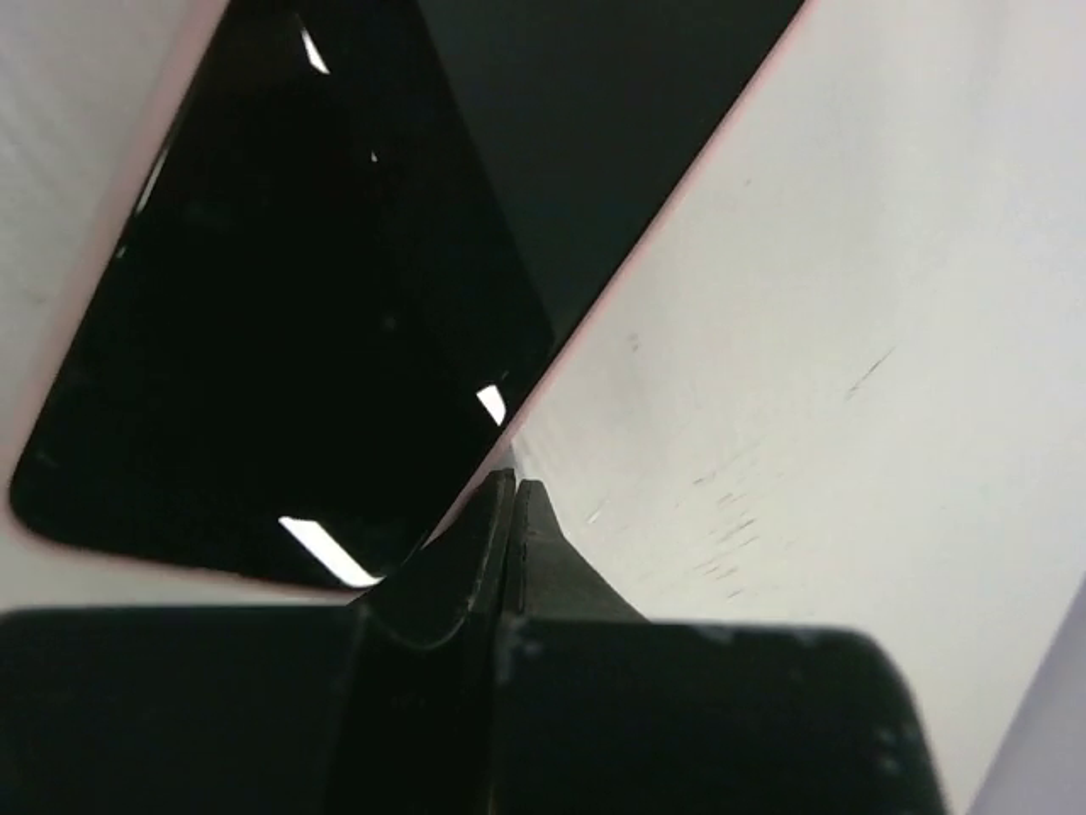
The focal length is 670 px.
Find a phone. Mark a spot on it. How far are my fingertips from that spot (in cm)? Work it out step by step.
Where the fingertips would meet: at (517, 492), depth ≈ 14.9 cm
Phone: at (375, 207), depth ≈ 10.2 cm
Ahead = object depth - fingertip depth = 10.2 - 14.9 = -4.7 cm
Right of the fingertips ≈ -2.0 cm
Down from the fingertips ≈ -4.9 cm
Straight-line distance = √(ahead² + right² + down²) = √((-4.7)² + (-2.0)² + (-4.9)²) = 7.1 cm
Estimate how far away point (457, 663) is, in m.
0.049
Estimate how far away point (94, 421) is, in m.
0.101
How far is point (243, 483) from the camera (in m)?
0.117
